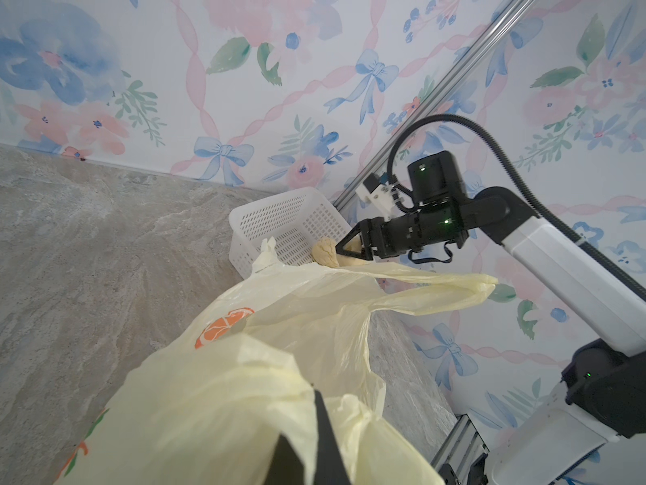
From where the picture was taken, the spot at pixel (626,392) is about 13.2 inches away.
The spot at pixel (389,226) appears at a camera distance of 18.3 inches.
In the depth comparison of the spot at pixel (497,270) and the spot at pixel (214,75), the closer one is the spot at pixel (214,75).
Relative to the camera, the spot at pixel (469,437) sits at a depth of 28.1 inches.
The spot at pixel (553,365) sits 26.0 inches from the camera.
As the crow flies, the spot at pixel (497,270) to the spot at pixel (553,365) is 9.0 inches.
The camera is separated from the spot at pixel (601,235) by 24.5 inches.
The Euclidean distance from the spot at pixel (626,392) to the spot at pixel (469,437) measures 19.2 inches.
